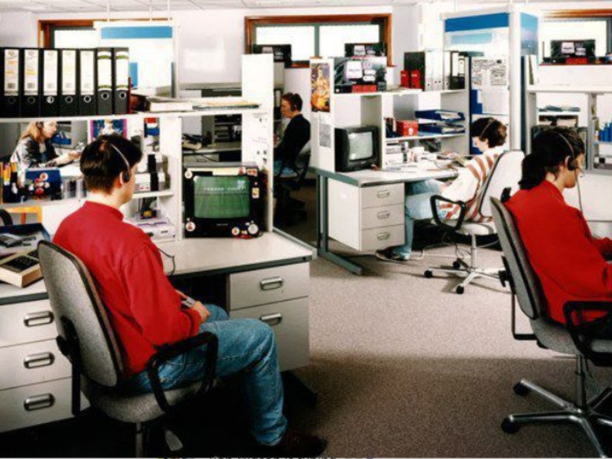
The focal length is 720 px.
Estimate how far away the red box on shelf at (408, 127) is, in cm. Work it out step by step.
Opposite edges: (396, 128), (418, 128)
Actual size ≈ 18.2 cm
Size in pixels = 418 - 396 = 22 px
Depth = focal length * actual size / size in pixels = 720 * 18.2 / 22 = 595.6 cm
